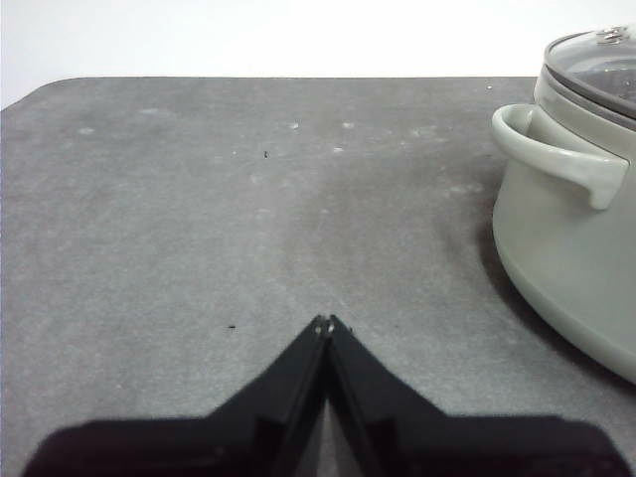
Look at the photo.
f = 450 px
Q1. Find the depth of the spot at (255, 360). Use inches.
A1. about 10.0 in

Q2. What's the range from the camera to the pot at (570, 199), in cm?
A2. about 21.8 cm

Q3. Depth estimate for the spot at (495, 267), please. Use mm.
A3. about 325 mm

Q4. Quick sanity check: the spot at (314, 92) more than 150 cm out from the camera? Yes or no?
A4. no

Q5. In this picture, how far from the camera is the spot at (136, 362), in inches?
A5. about 10.0 in

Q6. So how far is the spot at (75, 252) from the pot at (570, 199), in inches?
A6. about 12.8 in

